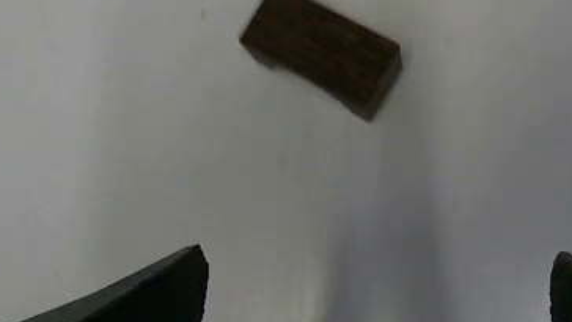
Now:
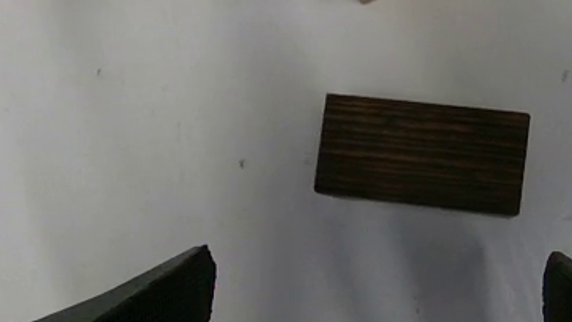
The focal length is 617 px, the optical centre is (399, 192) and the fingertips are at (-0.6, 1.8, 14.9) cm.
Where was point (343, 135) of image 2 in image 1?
[272, 12]
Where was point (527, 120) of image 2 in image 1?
[396, 48]
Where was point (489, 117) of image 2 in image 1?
[373, 37]
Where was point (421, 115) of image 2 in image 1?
[328, 18]
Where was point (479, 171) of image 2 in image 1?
[351, 69]
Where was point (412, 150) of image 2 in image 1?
[313, 38]
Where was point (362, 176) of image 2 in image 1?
[275, 44]
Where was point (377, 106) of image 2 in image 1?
[303, 2]
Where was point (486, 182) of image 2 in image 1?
[353, 78]
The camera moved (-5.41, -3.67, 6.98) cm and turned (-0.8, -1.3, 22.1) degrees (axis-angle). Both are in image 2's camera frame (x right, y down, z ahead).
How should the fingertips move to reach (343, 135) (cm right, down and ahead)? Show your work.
Match in image 1: (272, 12)
Lens distortion: small
With the camera's turn undone = (272, 12) rotated by (0.8, 1.3, -22.1) degrees = (226, 62)
Shift in x = 226 − 343 = -117 px
Pixels from centre = 226 − 399 = -173 px
Depth = (focal length × move right − pixels from centre × move ahead) ÷ shift = (617 × (-5.41) − (-173) × 6.98) ÷ (-117) = (-3337.97 − (-1207.54)) ÷ (-117) = -2130.43 ÷ (-117) = 18.2 cm
Right of the camera = (x − centre x) × depth ÷ focal length = (343 − 399) × 18.2 ÷ 617 = -1.7 cm
Down from the camera = (y − centre y) × depth ÷ focal length = (135 − 192) × 18.2 ÷ 617 = -1.7 cm
From the fingertips = (right, down, depth) − fingertips = (-1.7, -1.7, 18.2) − (-0.6, 1.8, 14.9) = (-1.1, -3.5, 3.3) cm
Between the fingers? no
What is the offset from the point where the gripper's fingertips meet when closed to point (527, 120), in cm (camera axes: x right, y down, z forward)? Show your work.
Match in image 1: (396, 48)
Lens distortion: small
With the camera's turn undone = (396, 48) rotated by (0.8, 1.3, -22.1) degrees = (354, 48)
Shift in x = 354 − 527 = -173 px
Pixels from centre = 354 − 399 = -45 px
Depth = (focal length × move right − pixels from centre × move ahead) ÷ shift = (617 × (-5.41) − (-45) × 6.98) ÷ (-173) = (-3337.97 − (-314.1)) ÷ (-173) = -3023.87 ÷ (-173) = 17.5 cm
Right of the camera = (x − centre x) × depth ÷ focal length = (527 − 399) × 17.5 ÷ 617 = 3.6 cm
Down from the camera = (y − centre y) × depth ÷ focal length = (120 − 192) × 17.5 ÷ 617 = -2.0 cm
From the fingertips = (right, down, depth) − fingertips = (3.6, -2.0, 17.5) − (-0.6, 1.8, 14.9) = (4.2, -3.8, 2.6) cm
Between the fingers? no
